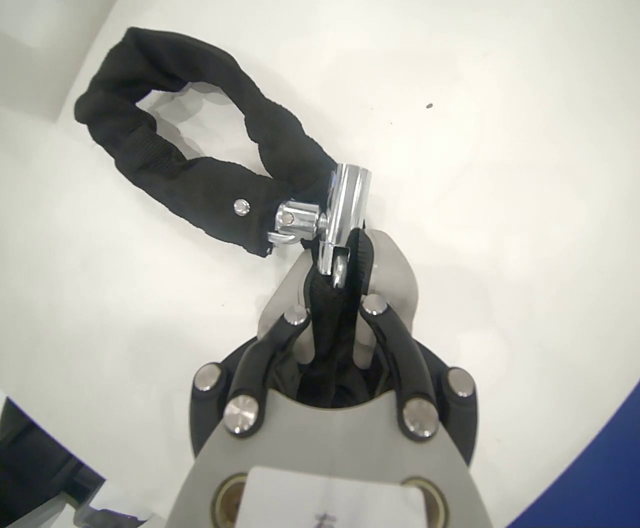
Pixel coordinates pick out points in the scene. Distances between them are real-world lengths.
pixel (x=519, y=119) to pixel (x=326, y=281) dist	12.6 cm
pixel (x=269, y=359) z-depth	7.3 cm
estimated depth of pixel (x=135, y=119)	10.2 cm
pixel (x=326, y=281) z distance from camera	9.9 cm
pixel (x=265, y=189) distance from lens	9.6 cm
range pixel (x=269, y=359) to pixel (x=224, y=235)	5.6 cm
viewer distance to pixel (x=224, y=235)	10.2 cm
